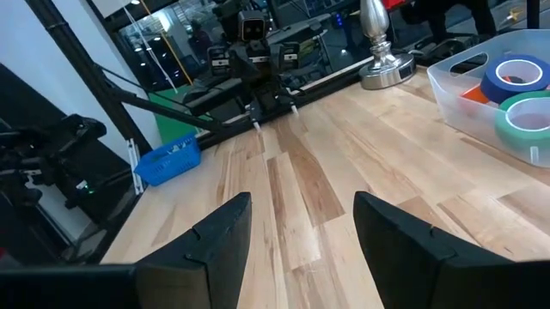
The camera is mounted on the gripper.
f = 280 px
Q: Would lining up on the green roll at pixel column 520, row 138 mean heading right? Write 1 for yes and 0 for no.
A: 1
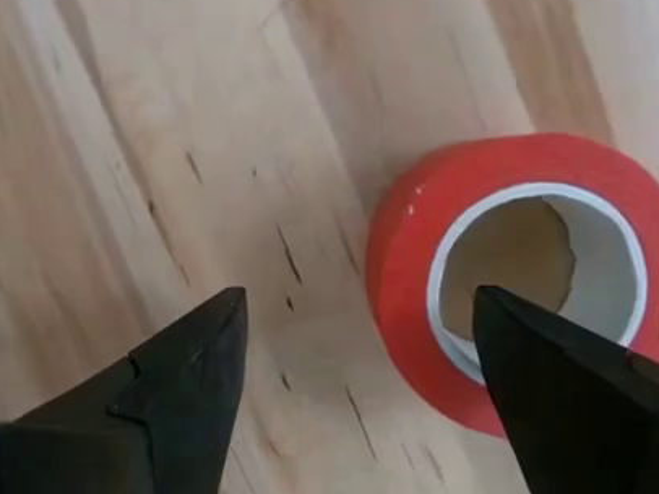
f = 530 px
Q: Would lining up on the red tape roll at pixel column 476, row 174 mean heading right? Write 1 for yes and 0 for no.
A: 1
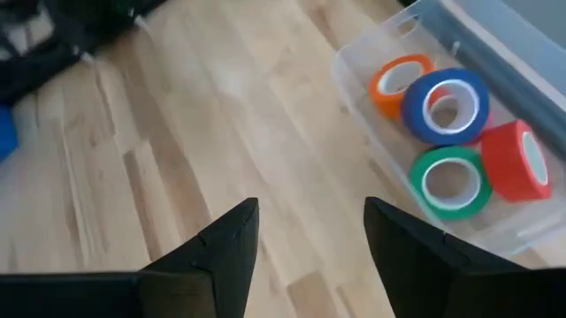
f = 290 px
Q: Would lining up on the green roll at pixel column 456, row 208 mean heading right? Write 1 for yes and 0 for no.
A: 1
